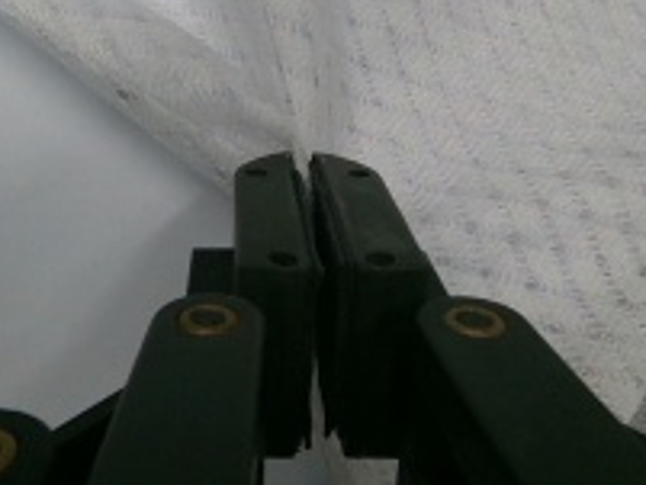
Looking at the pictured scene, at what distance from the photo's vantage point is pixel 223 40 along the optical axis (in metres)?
0.118

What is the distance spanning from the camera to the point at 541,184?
12.2 centimetres

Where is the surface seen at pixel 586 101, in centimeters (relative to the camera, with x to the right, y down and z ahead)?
(4.8, -2.6, 13.2)

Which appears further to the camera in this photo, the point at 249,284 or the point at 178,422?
the point at 249,284

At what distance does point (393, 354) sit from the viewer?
82 millimetres

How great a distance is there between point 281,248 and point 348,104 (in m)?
0.047

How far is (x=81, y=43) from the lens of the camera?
0.366 feet

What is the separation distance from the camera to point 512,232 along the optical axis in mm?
116

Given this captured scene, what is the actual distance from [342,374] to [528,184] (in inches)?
2.23

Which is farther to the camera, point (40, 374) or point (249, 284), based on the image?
point (40, 374)

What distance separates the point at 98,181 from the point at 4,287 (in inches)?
0.91

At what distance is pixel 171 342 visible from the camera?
0.068 meters

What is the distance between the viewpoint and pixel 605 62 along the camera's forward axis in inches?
5.36

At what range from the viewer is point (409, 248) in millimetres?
84

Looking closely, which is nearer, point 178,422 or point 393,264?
point 178,422

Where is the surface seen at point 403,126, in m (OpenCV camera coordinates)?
(0.014, -0.020, 0.123)
